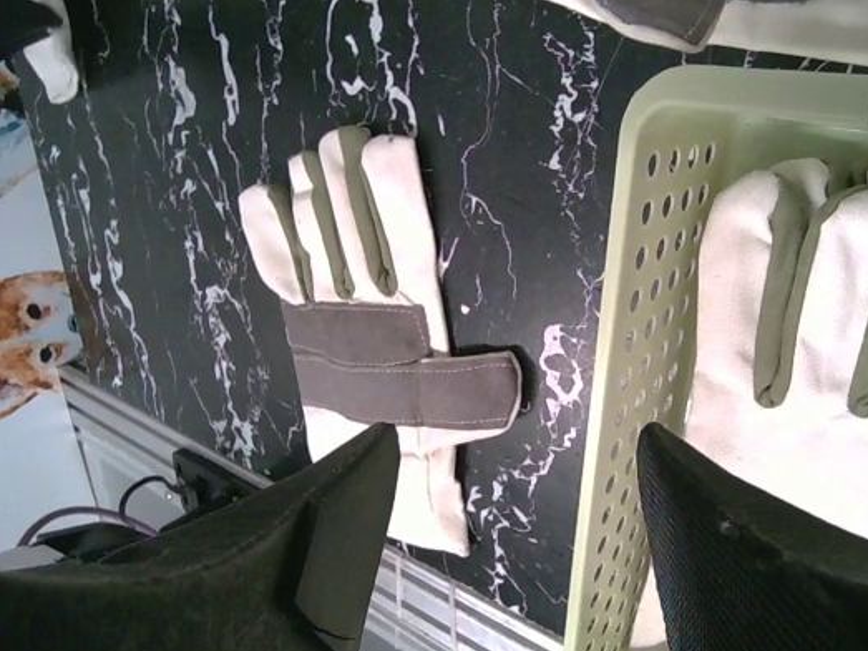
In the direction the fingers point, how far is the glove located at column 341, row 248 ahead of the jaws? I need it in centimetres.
20.4 centimetres
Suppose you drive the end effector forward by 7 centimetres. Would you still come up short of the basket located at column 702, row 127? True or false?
True
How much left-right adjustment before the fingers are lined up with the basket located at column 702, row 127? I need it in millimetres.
61 millimetres to the right
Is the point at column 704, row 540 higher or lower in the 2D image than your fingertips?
Lower
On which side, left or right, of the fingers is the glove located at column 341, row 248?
Left
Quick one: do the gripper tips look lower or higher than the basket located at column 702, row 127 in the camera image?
Lower
